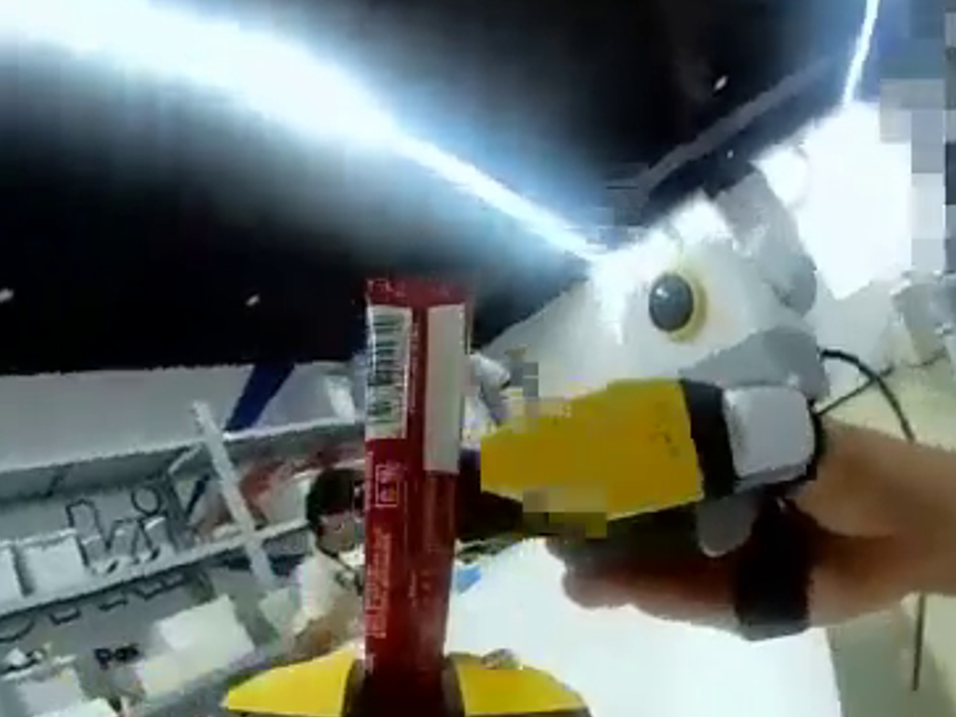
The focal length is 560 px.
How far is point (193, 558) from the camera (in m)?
2.429
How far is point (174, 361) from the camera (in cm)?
357.5
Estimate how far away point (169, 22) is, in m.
1.366
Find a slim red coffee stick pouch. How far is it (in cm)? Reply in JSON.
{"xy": [418, 316], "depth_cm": 11.3}
